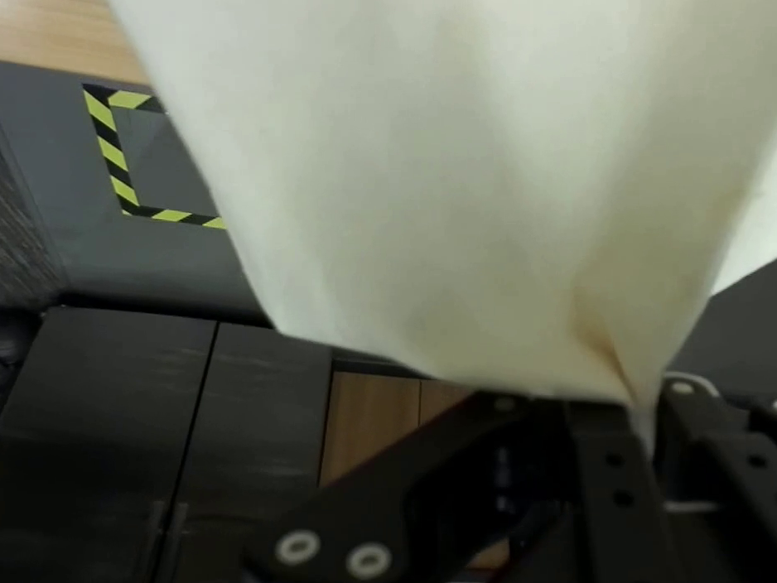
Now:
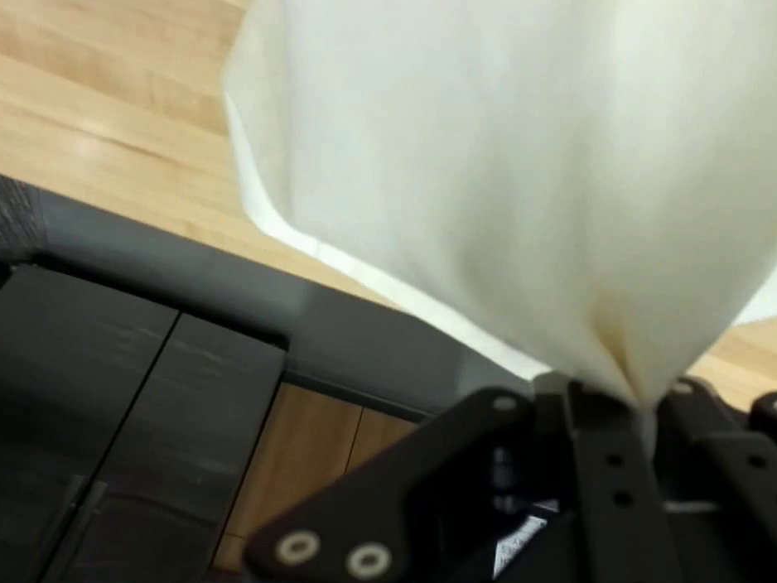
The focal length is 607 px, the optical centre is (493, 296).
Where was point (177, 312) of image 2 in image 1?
[215, 324]
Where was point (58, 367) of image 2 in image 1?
[111, 402]
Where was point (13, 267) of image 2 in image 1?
[42, 314]
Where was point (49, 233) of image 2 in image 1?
[69, 272]
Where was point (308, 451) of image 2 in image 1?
[375, 437]
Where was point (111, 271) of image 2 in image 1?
[139, 298]
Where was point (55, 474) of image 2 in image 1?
[134, 506]
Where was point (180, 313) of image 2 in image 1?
[217, 324]
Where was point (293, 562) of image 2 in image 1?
on the gripper
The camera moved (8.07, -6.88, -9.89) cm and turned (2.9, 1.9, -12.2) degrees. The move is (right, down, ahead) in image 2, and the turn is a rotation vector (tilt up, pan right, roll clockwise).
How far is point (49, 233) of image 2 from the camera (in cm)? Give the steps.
In image 1: (69, 272)
Lens distortion: small
Without the rotation = (69, 272) rotated by (-2.9, -1.9, 12.2) degrees = (52, 209)
Disparity in y = 209 - 233 = -24 px
Pixels from centre = 209 - 296 = -87 px
Depth = (focal length × move down - pixels from centre × move ahead) / disparity = (607 × (-6.88) - (-87) × (-9.89)) / (-24) = (-4176.16 - 860.43) / (-24) = -5036.59 / (-24) = 209.9 cm
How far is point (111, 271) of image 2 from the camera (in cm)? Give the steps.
In image 1: (139, 298)
Lens distortion: small
Without the rotation = (139, 298) rotated by (-2.9, -1.9, 12.2) degrees = (117, 250)
Disparity in y = 250 - 271 = -21 px
Pixels from centre = 250 - 296 = -46 px
Depth = (focal length × move down - pixels from centre × move ahead) / disparity = (607 × (-6.88) - (-46) × (-9.89)) / (-21) = (-4176.16 - 454.94) / (-21) = -4631.1 / (-21) = 220.5 cm
